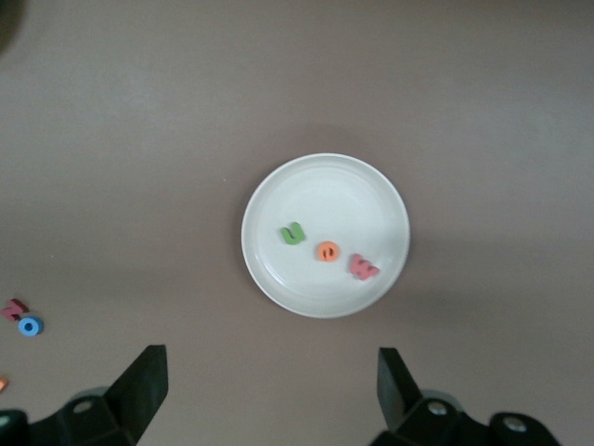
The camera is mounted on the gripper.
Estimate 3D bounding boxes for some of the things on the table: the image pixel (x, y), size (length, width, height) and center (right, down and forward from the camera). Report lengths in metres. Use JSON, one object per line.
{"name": "white plate", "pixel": [308, 201], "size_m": [0.195, 0.193, 0.024], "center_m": [0.034, 0.017, 0.439]}

